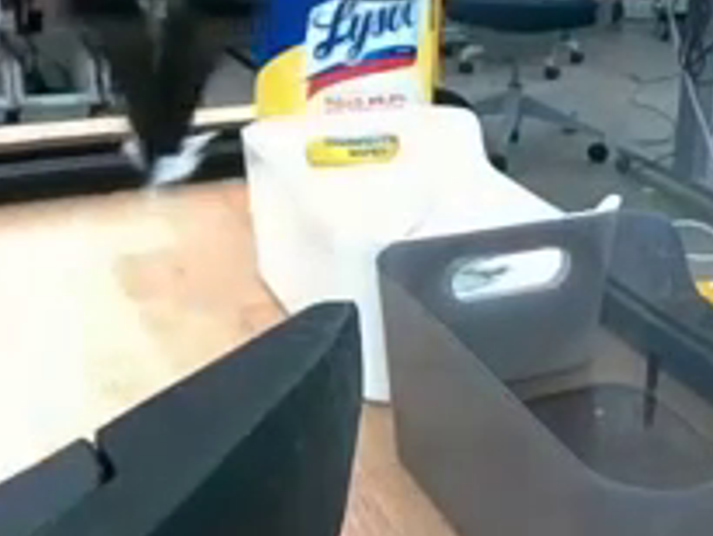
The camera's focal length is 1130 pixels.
1. Can you tell how far point <513, 342> is from the camera (cm)? Just the number.
48.1
2. Can you tell how far point <464, 29> is from the camera (cm)? Just the number.
327.7
3. Can you tell how far point <450, 485> is from the camera (cm)? Just the number.
40.3
